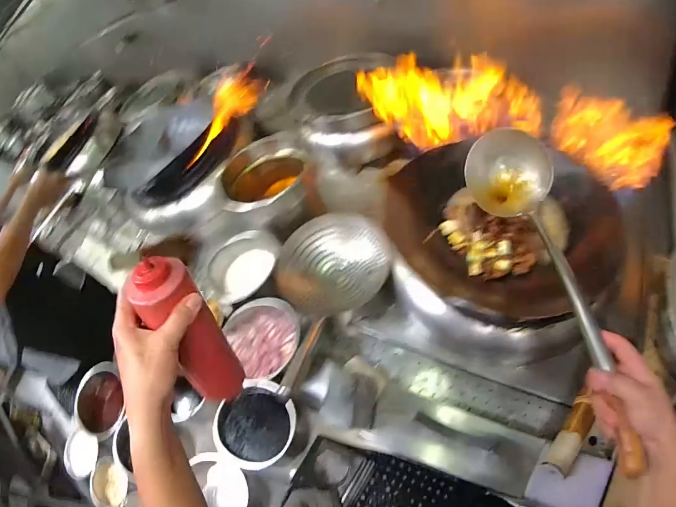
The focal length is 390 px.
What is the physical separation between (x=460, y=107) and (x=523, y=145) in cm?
24.1

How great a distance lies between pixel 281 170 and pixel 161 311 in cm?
67.6

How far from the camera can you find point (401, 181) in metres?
0.768

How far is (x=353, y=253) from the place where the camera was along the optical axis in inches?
33.53

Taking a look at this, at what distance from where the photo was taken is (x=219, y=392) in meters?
0.479

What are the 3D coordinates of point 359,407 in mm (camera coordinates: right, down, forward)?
(38, 257, 609)

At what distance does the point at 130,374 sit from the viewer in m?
0.327

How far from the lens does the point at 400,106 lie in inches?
31.05

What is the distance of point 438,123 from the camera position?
0.777m

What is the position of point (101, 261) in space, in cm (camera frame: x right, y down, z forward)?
(-73.9, 1.6, 104.2)

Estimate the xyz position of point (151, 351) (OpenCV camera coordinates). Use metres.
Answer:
(-0.178, 0.093, 0.329)

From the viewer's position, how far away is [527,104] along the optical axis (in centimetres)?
74.9

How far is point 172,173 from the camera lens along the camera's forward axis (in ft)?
3.777

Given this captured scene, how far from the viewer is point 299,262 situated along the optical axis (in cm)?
85.6

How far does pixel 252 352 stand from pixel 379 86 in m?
0.635

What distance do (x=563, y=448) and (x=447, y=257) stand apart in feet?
1.343

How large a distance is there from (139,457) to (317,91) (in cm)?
107.5

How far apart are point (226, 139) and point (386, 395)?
0.897m
